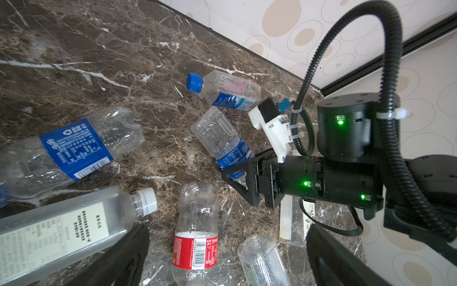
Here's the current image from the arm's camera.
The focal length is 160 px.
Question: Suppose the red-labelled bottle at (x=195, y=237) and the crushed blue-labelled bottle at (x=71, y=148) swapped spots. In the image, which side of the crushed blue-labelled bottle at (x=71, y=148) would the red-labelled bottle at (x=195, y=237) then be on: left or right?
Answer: left

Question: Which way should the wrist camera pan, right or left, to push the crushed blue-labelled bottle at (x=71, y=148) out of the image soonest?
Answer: right

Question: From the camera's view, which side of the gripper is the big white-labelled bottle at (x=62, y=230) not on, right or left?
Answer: right

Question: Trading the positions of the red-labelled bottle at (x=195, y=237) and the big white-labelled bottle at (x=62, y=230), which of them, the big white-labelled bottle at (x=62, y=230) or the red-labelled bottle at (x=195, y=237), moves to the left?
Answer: the red-labelled bottle

